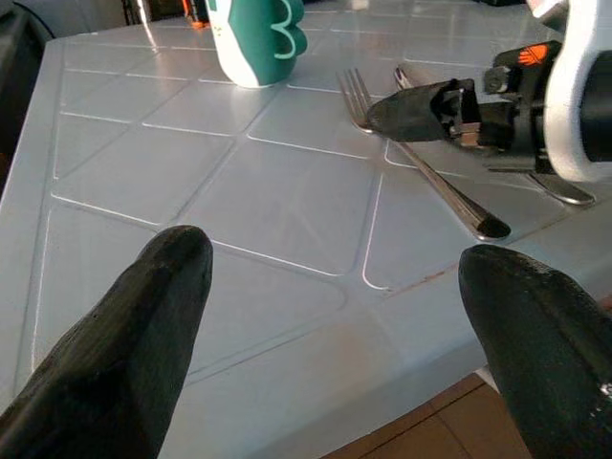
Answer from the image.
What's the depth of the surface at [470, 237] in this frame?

19.6 centimetres

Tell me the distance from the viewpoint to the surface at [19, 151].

31.4 centimetres

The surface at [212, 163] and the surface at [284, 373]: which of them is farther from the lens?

The surface at [212, 163]

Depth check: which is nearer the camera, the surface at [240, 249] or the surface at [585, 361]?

The surface at [585, 361]

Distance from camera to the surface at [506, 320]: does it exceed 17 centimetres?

No

